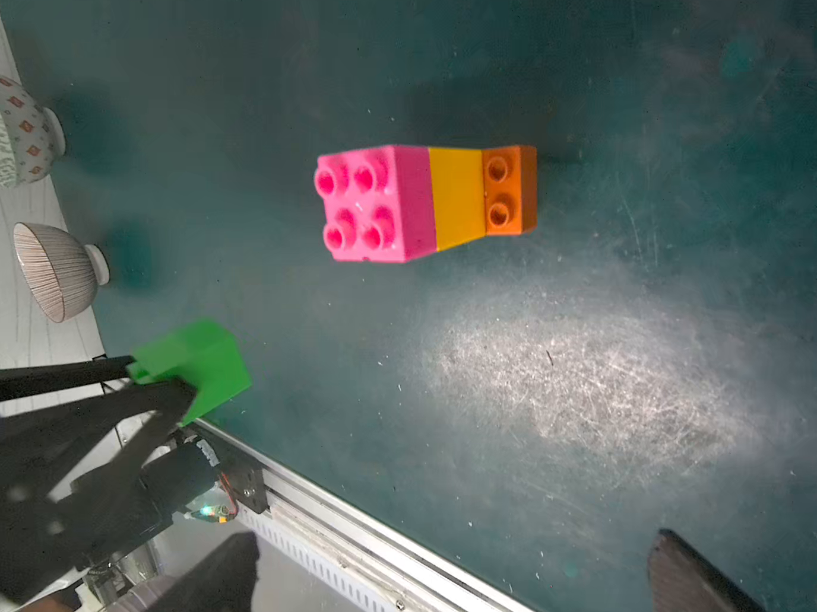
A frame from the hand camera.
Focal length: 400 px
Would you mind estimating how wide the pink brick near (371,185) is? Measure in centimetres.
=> 3.6 centimetres
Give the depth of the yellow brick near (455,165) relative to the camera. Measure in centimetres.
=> 14.7 centimetres
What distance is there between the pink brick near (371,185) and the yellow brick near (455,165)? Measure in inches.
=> 1.5 inches
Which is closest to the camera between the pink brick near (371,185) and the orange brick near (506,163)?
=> the pink brick
